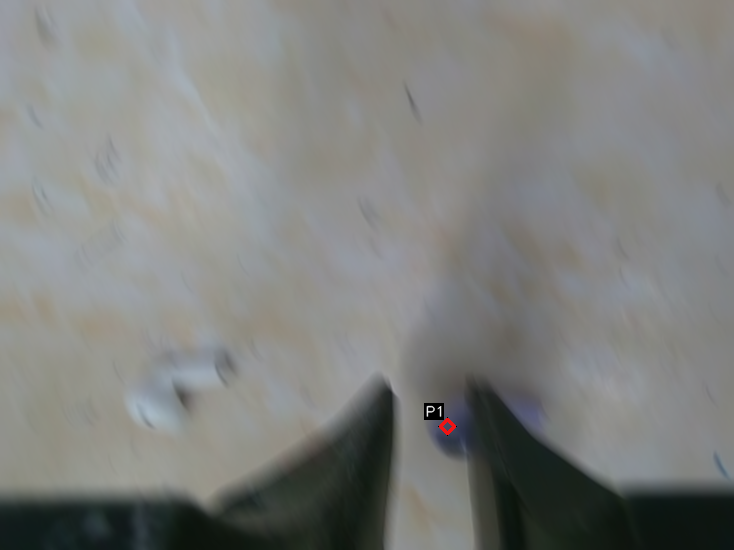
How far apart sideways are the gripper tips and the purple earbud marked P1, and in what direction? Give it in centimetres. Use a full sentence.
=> Relative to the jaws, the side-to-side position of the purple earbud marked P1 is 0.3 centimetres right.
